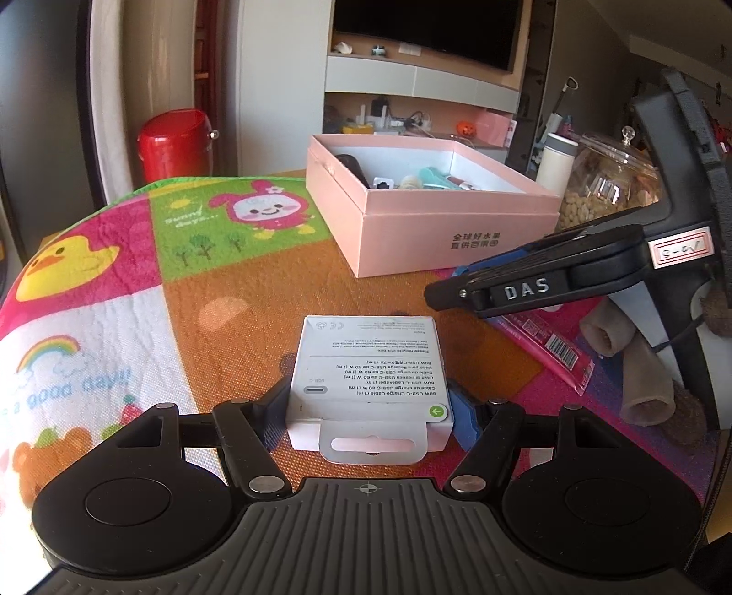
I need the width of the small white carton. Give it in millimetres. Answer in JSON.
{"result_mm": 62}
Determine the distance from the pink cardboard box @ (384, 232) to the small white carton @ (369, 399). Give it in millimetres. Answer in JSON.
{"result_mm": 136}
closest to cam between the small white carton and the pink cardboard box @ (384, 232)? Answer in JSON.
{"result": "small white carton"}
